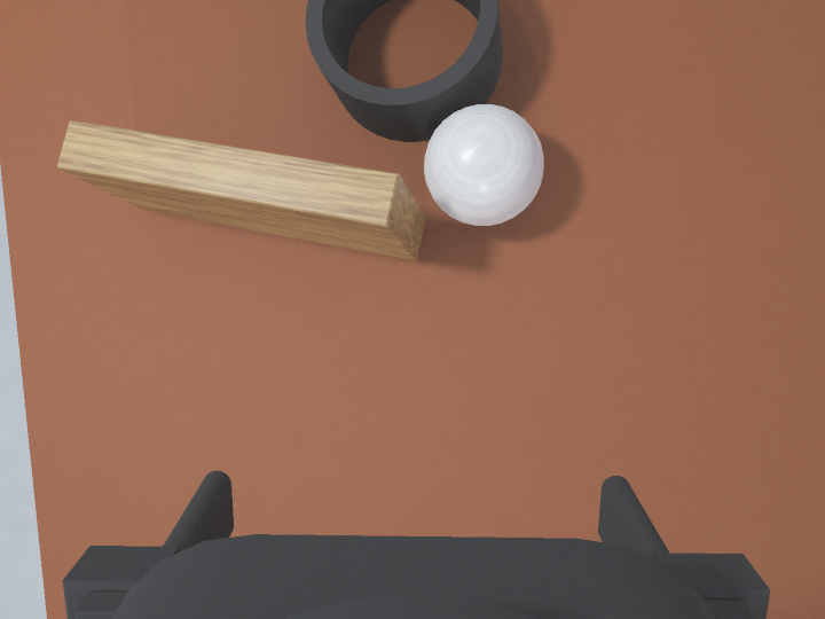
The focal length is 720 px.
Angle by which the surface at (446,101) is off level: 90°
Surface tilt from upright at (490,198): 39°
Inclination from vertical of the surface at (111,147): 90°
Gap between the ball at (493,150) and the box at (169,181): 0.8cm
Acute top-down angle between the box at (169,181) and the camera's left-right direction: 13°
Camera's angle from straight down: 12°
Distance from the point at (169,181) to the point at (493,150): 14.4cm
